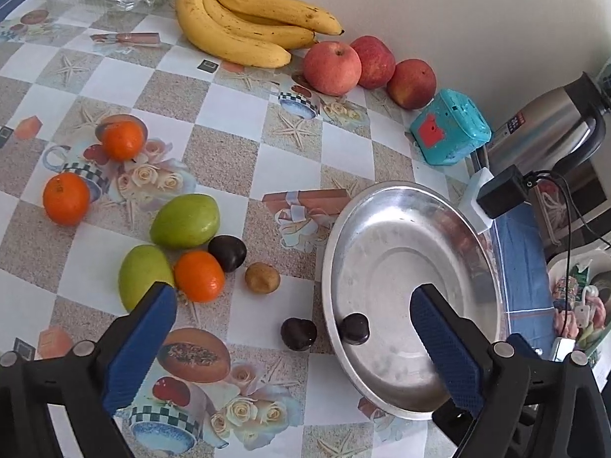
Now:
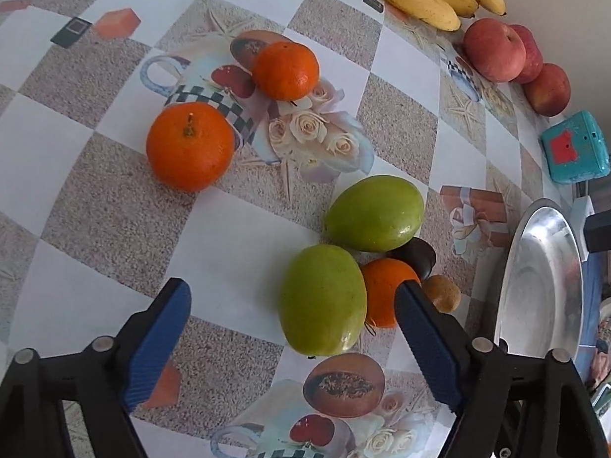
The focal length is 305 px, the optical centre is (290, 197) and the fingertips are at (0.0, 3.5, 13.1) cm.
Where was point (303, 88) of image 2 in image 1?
[131, 150]
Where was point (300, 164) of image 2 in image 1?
[139, 200]
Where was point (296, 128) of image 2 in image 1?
[136, 177]
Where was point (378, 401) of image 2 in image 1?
[227, 370]
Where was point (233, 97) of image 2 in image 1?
[96, 165]
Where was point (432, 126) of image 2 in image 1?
[253, 151]
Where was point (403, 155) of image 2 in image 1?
[223, 178]
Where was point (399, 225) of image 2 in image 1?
[192, 225]
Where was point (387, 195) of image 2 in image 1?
[179, 207]
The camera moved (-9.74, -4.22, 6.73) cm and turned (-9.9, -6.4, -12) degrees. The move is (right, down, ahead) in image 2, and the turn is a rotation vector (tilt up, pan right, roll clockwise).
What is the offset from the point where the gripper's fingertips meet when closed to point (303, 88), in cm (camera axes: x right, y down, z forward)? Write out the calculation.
Match in image 1: (131, 150)
Lens distortion: too large to triangulate
Estimated depth: about 15.4 cm
Right of the camera: about 0.6 cm
Down from the camera: about -5.8 cm
From the fingertips = (right, down, depth) - fingertips = (0.6, -5.8, 15.4) - (0.0, 3.5, 13.1) = (0.6, -9.3, 2.3) cm
Is that point where the fingertips would close? no
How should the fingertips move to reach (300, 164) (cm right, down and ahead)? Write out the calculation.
Match in image 1: (139, 200)
Lens distortion: too large to triangulate
Estimated depth: about 16.8 cm
Right of the camera = (x - centre x) * depth / focal length = (300 - 290) * 16.8 / 305 = 0.6 cm
Down from the camera = (y - centre y) * depth / focal length = (164 - 197) * 16.8 / 305 = -1.8 cm
From the fingertips = (right, down, depth) - fingertips = (0.6, -1.8, 16.8) - (0.0, 3.5, 13.1) = (0.6, -5.3, 3.7) cm
Is that point where the fingertips would close? no
